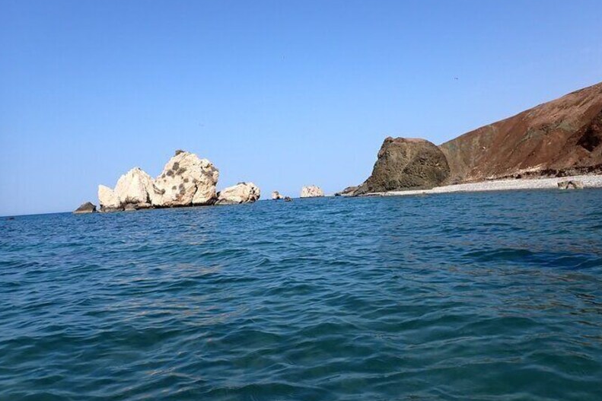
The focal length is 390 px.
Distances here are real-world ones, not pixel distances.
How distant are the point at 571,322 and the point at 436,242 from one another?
9.07 m

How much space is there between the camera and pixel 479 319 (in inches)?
248

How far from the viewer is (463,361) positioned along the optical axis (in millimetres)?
4909

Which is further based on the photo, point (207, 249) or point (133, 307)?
point (207, 249)

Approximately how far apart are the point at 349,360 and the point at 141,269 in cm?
1071

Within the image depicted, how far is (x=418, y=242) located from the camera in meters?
15.3

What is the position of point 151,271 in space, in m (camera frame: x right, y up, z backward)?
(-5.17, -2.45, -13.46)

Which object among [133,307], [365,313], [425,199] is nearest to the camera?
[365,313]

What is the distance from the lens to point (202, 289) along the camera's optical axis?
33.8ft

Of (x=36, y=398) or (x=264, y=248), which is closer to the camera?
(x=36, y=398)

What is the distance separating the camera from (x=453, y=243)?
14345mm

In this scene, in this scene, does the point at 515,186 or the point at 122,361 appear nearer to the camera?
the point at 122,361

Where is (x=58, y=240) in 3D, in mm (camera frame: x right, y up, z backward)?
(-17230, -2892, -27948)

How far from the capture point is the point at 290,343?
6.06 m

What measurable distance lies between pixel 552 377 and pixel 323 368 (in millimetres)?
2686

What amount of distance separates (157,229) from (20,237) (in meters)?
13.1

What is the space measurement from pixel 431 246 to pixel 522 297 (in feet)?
22.3

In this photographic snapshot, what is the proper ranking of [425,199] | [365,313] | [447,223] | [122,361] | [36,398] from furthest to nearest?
[425,199]
[447,223]
[365,313]
[122,361]
[36,398]

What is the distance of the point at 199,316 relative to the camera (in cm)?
788

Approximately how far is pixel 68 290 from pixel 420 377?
1062cm

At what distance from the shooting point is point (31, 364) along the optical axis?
6.05 m

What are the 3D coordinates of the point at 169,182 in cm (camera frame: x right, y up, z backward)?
(-2674, 366, -7943)

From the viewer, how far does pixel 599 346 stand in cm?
498
